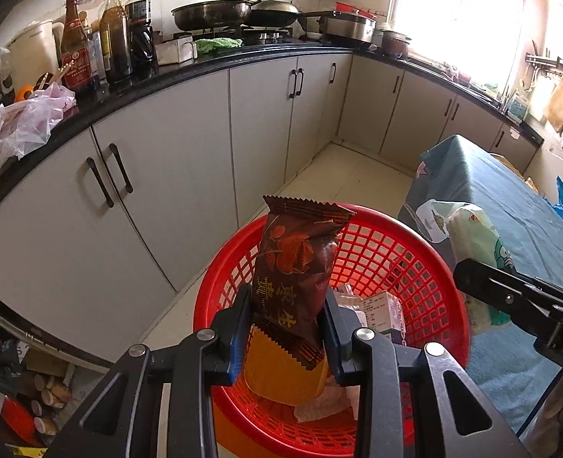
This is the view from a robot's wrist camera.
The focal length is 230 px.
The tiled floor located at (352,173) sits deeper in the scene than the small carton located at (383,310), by one hundred thirty centimetres.
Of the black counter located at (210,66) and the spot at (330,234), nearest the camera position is the spot at (330,234).
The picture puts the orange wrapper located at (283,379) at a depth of fifteen centimetres.
